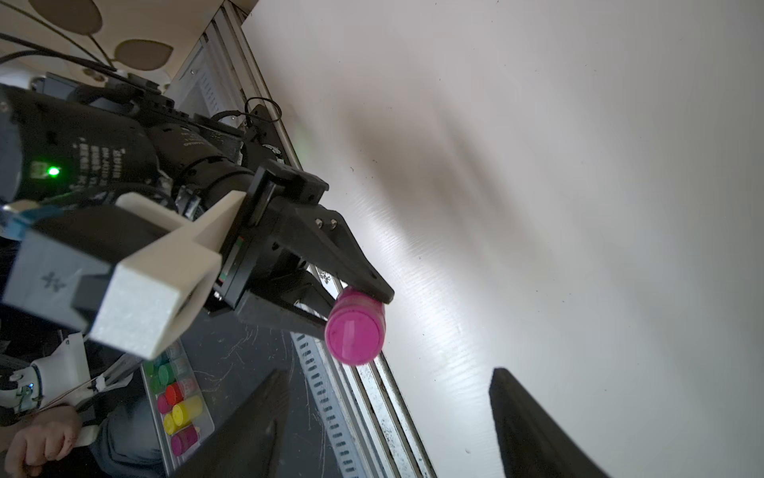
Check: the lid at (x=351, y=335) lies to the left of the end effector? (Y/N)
Y
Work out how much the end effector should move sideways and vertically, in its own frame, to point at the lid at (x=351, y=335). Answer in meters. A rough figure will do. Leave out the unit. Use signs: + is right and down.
-0.02, 0.02
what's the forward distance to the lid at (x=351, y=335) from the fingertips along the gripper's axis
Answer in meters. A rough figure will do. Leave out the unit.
0.05
